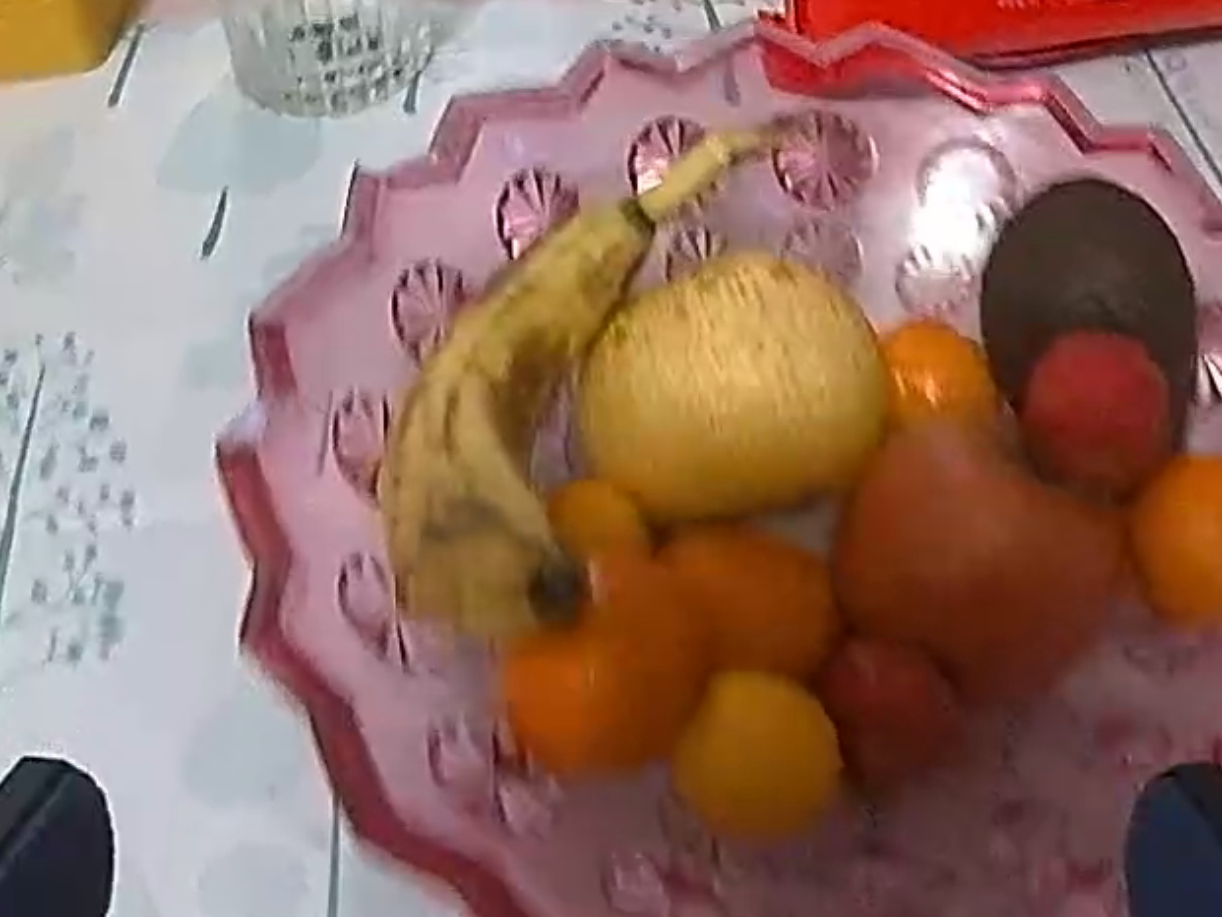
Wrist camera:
1. If a pointer moved straight across the picture from left to right, would it pass the red apple before the yellow-green pear?
[1] no [2] yes
[1] no
2. Would you need to subtract from the red apple's x-coordinate to reach the centre's x?
[1] yes [2] no
[1] yes
3. If you read the photo like a line of Hebrew text, does the small red fruit located at [1095, 412] come before or after the middle?
[1] after [2] before
[2] before
4. A tight bounding box around the small red fruit located at [1095, 412] must grow to also include the spotted banana. Which side edge has to be pushed outward, the left or right one?
[1] left [2] right
[1] left
5. To get the dark avocado more centred, should the arm rotate the camera a bit right?
[1] yes [2] no
[1] yes
